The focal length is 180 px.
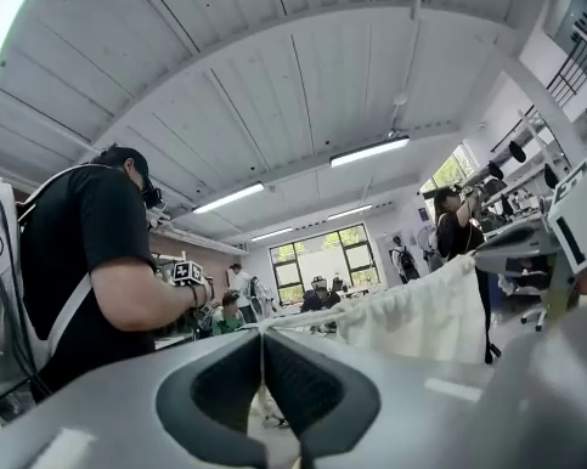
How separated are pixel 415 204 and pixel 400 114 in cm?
377.8

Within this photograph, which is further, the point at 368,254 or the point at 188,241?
the point at 368,254

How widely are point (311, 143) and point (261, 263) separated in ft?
12.22

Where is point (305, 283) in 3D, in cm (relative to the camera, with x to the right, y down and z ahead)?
(36.4, 139.7, 513.2)

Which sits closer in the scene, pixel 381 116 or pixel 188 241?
pixel 381 116

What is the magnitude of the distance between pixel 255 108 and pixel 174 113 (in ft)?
2.84

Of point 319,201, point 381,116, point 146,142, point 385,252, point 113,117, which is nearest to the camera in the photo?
point 113,117

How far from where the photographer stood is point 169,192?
2.33 metres

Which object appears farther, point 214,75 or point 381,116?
point 381,116

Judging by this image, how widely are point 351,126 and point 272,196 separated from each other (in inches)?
79.51

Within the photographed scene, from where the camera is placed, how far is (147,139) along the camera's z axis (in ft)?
5.05

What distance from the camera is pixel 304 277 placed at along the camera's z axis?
515.8cm

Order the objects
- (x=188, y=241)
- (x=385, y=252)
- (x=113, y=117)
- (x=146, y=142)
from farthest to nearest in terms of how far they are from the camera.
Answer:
(x=385, y=252)
(x=188, y=241)
(x=146, y=142)
(x=113, y=117)

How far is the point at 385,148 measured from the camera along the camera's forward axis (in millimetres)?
2380

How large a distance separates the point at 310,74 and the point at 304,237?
13.618 ft

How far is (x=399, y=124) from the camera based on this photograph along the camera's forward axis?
2.49 metres

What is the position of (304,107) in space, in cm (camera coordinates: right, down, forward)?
(16.9, -146.4, 190.0)

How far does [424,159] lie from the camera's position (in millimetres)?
3672

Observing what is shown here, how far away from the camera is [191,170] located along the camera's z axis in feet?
7.62

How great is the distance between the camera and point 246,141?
217.1 cm

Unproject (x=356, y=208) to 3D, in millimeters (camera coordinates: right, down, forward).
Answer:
(1729, -711, 4959)

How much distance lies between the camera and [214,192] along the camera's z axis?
119.91 inches

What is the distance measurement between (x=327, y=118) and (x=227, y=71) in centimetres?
133.6
